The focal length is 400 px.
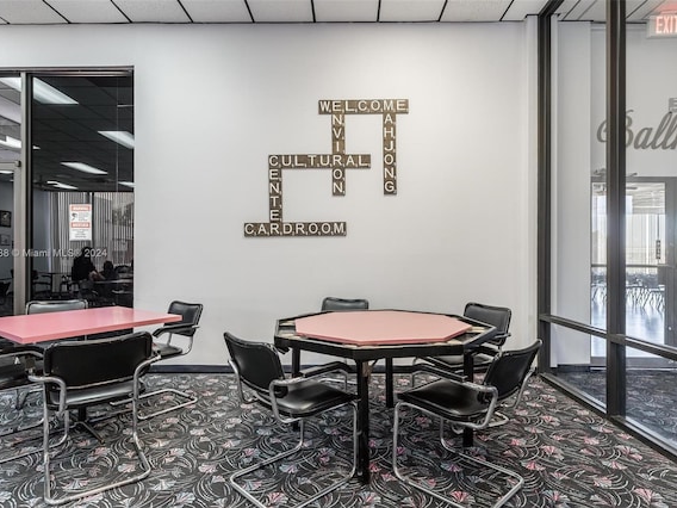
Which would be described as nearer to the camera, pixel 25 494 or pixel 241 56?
pixel 25 494

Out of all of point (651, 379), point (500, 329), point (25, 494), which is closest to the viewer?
point (25, 494)

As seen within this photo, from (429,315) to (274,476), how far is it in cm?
161

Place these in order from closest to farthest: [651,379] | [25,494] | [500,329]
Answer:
[25,494], [500,329], [651,379]

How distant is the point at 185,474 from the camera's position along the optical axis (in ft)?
7.94

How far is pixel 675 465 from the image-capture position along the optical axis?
8.21ft

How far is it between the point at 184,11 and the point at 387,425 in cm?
442

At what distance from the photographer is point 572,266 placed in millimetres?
4320

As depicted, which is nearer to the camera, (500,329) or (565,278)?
(500,329)

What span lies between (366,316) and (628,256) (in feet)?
7.41

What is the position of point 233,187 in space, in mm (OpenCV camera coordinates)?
(-1157, -725, 4344)

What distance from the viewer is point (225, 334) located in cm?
233

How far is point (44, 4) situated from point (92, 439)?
418cm

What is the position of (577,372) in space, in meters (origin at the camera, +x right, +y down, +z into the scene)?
(2.56, 1.27, 4.26)

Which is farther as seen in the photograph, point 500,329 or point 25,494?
point 500,329

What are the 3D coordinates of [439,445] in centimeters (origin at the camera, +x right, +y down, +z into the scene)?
(70, 132, 275)

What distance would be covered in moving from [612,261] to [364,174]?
240 cm

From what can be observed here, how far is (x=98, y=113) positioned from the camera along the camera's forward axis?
4530mm

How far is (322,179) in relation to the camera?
431 cm

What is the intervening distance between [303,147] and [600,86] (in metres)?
3.15

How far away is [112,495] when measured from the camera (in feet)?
7.25

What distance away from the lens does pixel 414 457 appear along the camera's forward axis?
259 cm

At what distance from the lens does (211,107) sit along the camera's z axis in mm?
4335
